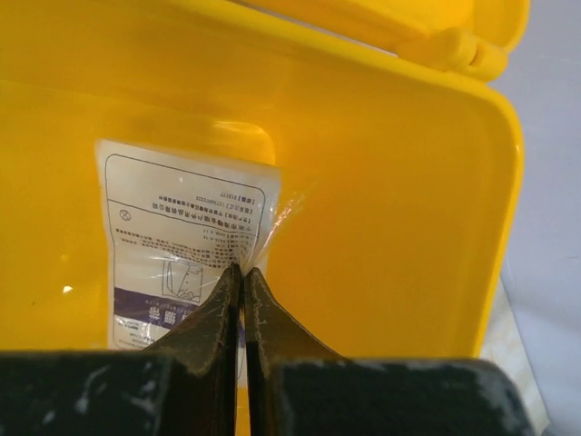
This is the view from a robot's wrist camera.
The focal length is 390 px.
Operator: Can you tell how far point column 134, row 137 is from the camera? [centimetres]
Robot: The depth is 17.0 centimetres.
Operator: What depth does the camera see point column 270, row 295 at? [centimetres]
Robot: I'd estimate 11.2 centimetres.
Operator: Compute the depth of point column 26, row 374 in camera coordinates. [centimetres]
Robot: Roughly 3.1 centimetres from the viewpoint.
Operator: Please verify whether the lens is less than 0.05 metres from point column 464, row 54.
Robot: no
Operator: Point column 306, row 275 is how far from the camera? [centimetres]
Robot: It's 18.9 centimetres away.
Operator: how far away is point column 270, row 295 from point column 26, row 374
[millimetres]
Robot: About 83 millimetres.
